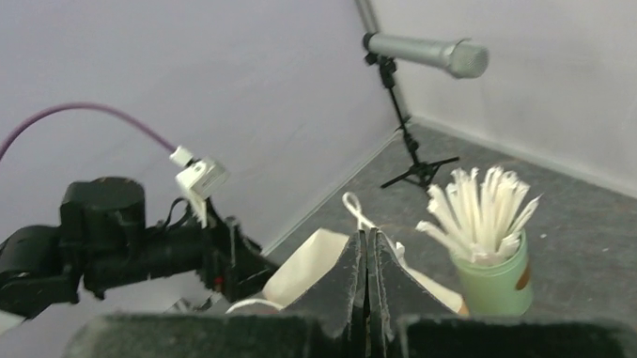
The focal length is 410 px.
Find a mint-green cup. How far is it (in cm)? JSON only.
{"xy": [498, 287], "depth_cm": 56.7}
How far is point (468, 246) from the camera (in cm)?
56.7
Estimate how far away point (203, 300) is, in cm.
92.4
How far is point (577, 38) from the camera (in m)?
0.63
